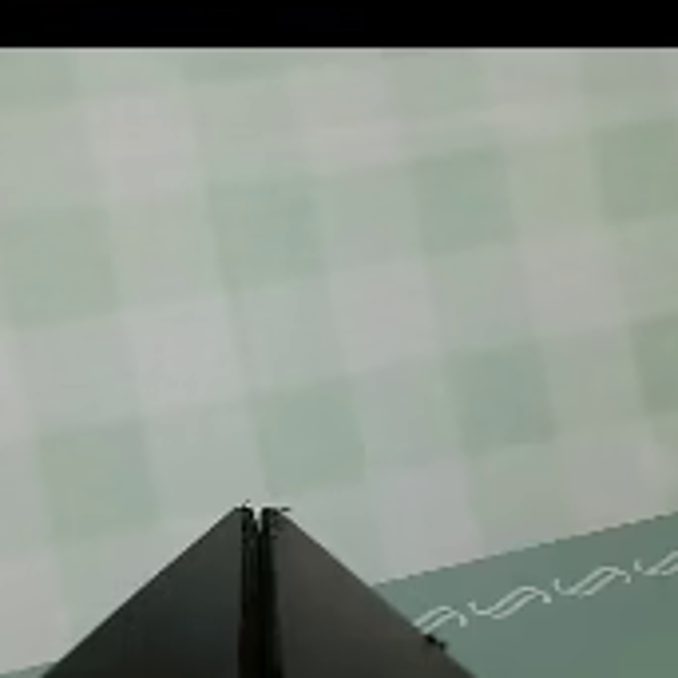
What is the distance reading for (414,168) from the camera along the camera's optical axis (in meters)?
0.374

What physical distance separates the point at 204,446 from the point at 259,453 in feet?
0.068

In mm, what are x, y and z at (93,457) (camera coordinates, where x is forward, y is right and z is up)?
(330, -87, -42)

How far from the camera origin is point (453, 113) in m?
0.381

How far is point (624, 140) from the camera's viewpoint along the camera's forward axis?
39.9cm

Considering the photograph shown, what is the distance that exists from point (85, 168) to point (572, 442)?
21.2 cm

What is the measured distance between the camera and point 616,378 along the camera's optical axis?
386mm

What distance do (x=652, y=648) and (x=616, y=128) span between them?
207 mm

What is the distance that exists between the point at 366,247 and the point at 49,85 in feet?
0.427

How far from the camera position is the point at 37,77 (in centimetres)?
34.2

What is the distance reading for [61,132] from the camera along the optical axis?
341mm

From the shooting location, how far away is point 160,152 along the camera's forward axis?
0.350 metres

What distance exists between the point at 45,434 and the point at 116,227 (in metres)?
0.078

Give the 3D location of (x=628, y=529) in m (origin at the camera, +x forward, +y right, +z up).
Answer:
(0.380, 0.114, -0.075)

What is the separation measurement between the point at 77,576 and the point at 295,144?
17.8cm

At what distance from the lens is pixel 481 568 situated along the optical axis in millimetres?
362

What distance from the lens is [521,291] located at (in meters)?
0.379

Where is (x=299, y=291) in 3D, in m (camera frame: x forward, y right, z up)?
(0.357, -0.015, 0.018)
